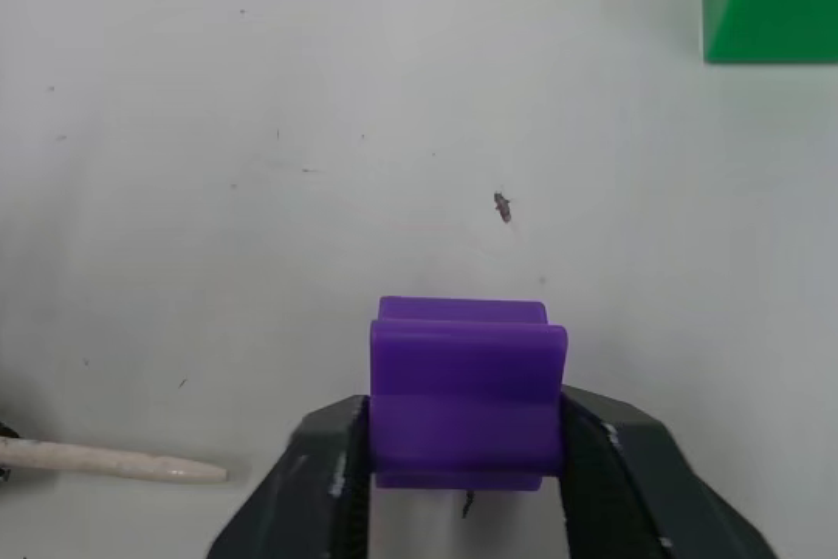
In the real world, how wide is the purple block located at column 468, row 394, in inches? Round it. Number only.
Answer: 1
